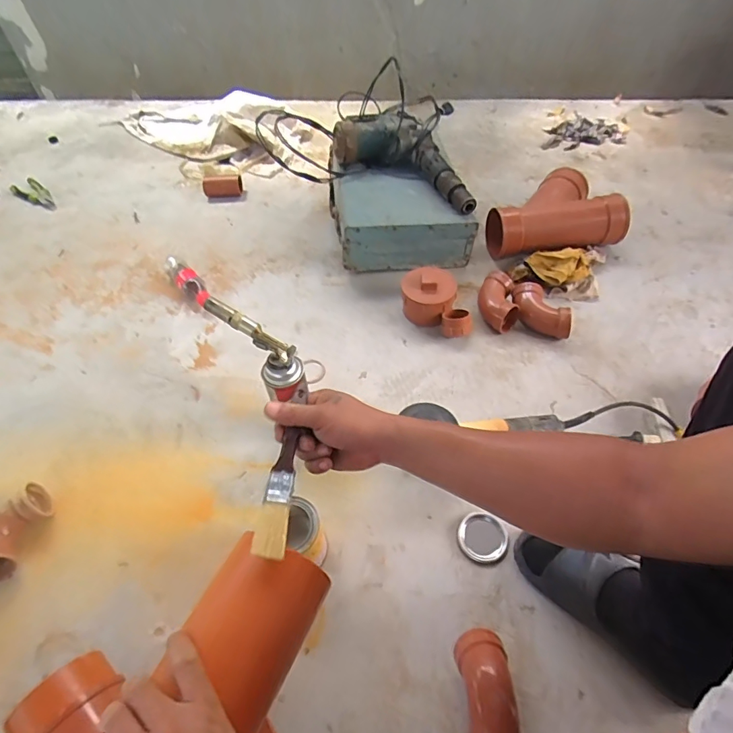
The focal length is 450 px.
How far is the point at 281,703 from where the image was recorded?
0.557 m

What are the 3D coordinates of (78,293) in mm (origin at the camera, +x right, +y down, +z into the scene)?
(-665, -169, 1044)

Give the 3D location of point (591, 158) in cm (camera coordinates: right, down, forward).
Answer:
(60.3, -55.6, 120.9)

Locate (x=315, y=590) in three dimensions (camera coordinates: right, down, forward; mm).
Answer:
(-48, 211, 426)

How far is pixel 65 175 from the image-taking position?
135.8 centimetres

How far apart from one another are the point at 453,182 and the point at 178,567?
2.944 ft

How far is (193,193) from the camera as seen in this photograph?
129.4 cm

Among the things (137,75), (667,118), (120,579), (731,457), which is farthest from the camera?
(137,75)

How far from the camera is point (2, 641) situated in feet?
1.984

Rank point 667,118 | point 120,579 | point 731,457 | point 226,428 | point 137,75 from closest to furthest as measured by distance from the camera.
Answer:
point 731,457 → point 120,579 → point 226,428 → point 667,118 → point 137,75

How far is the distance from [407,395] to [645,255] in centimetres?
62.7

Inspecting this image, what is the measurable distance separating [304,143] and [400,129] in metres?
0.518

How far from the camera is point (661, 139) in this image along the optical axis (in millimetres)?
1219

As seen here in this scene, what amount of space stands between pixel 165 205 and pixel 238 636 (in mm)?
1195

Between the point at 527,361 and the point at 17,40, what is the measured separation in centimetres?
225.0

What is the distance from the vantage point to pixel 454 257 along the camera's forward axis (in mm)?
1017

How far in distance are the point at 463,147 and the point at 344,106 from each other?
464mm

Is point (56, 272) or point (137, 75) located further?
point (137, 75)

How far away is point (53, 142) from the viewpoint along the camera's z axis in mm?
1511

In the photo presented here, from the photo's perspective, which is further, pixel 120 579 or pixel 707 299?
pixel 707 299

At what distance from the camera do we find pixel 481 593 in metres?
0.625

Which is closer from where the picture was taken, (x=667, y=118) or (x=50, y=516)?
(x=50, y=516)

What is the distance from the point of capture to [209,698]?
1.095ft
